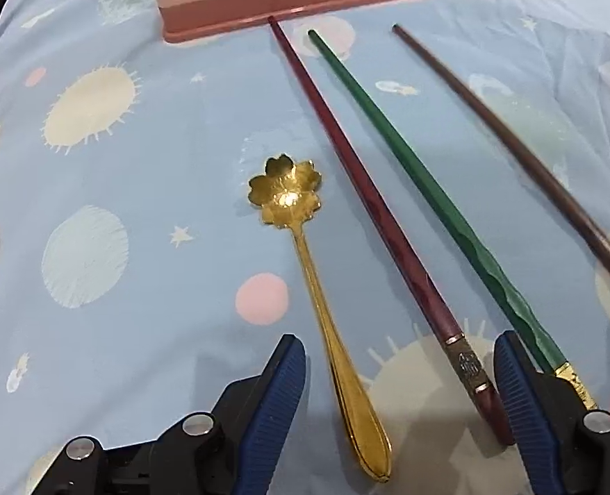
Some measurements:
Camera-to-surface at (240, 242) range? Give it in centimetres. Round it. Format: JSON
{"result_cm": 16}

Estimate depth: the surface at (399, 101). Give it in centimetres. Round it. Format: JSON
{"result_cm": 18}

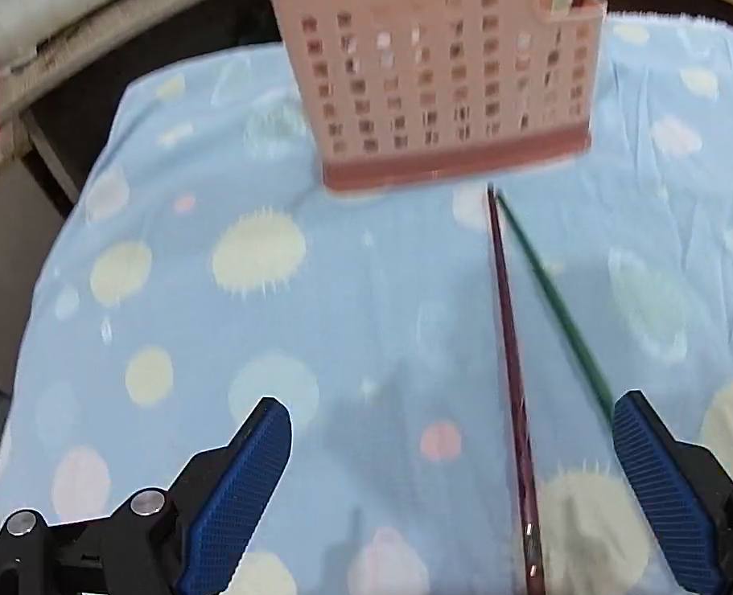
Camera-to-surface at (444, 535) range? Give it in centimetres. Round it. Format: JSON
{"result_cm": 19}

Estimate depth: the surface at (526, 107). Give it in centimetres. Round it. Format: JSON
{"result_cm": 27}

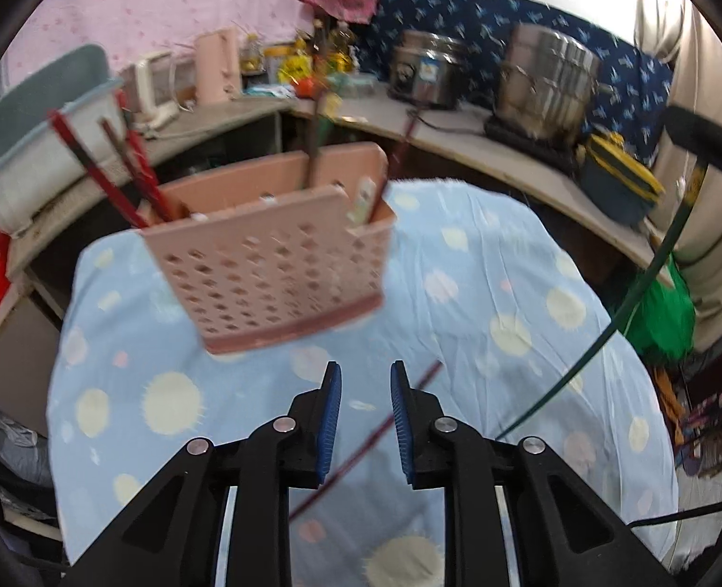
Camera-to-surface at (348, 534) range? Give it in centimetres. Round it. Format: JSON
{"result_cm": 16}

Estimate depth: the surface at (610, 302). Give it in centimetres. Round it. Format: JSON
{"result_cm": 58}

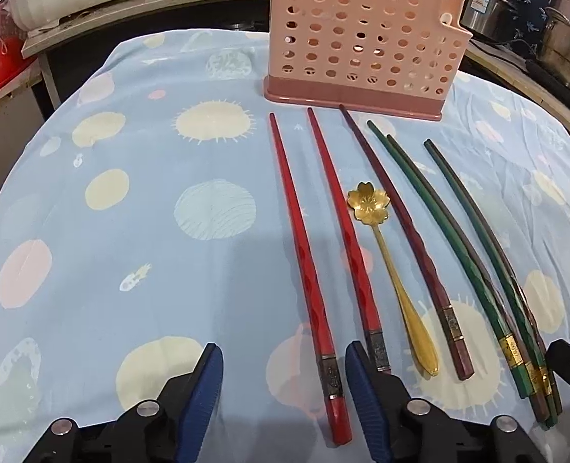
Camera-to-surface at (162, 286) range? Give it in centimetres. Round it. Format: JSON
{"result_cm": 15}

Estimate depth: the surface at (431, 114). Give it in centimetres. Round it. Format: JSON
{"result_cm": 28}

